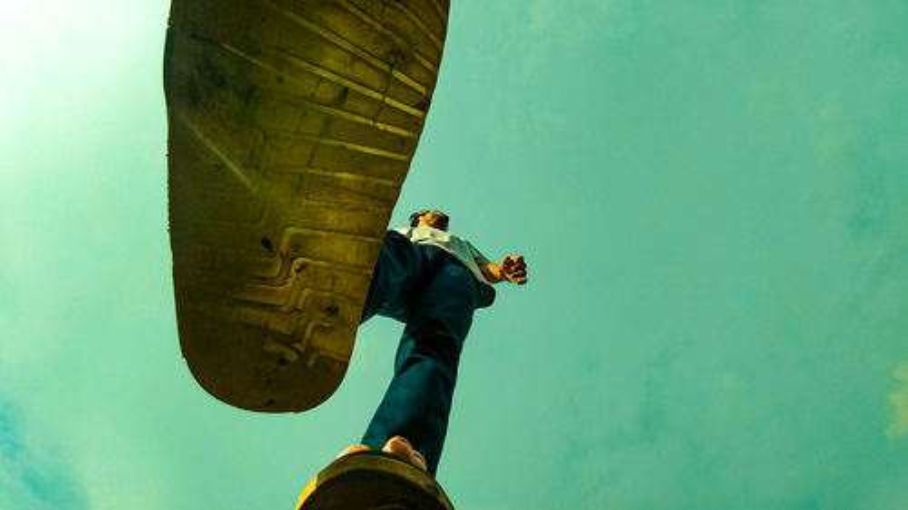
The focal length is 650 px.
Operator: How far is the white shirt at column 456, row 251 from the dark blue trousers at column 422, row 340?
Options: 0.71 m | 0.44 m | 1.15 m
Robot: 0.71 m
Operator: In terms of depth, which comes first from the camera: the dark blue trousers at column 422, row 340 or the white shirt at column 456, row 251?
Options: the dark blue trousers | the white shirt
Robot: the dark blue trousers
